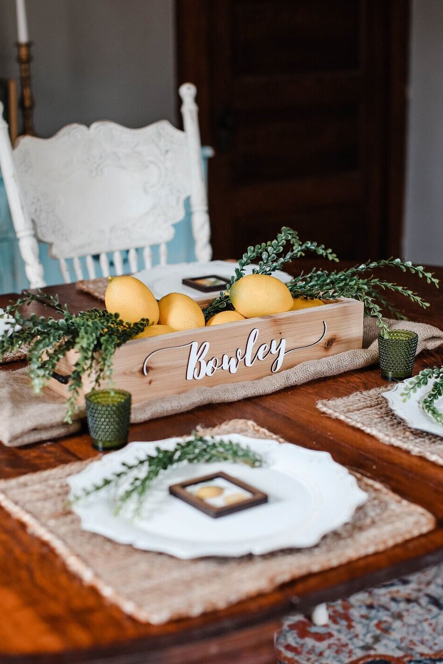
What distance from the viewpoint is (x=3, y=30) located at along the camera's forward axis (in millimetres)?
3130

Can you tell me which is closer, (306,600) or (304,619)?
(306,600)

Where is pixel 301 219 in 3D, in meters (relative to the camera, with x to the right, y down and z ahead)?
(0.35, -0.49, 3.91)

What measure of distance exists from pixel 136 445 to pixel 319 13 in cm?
312

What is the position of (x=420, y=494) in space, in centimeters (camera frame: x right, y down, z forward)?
(21, 17, 92)

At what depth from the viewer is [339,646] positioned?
6.11 feet

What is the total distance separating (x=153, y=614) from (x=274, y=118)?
3230mm

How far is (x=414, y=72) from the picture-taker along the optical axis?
404 cm

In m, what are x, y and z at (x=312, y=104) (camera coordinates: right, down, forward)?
(0.39, -0.96, 3.79)

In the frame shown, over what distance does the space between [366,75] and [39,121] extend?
1490 millimetres

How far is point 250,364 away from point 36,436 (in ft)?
1.08

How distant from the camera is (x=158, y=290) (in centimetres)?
166

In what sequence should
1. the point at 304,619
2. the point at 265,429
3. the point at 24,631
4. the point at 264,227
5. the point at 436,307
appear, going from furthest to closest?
the point at 264,227
the point at 304,619
the point at 436,307
the point at 265,429
the point at 24,631

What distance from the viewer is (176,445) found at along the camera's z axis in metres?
0.97

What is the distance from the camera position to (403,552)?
803 millimetres

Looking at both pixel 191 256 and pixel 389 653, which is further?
pixel 191 256

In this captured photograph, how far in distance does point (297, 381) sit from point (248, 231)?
8.36 feet

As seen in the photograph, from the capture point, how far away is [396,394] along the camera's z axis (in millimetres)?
1169

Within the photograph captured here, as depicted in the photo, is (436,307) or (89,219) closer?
(436,307)

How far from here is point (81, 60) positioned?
3315mm

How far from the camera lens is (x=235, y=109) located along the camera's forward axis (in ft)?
11.8

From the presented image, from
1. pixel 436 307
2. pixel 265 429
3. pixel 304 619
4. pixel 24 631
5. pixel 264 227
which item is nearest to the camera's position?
pixel 24 631

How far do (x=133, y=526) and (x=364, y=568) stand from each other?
214 millimetres
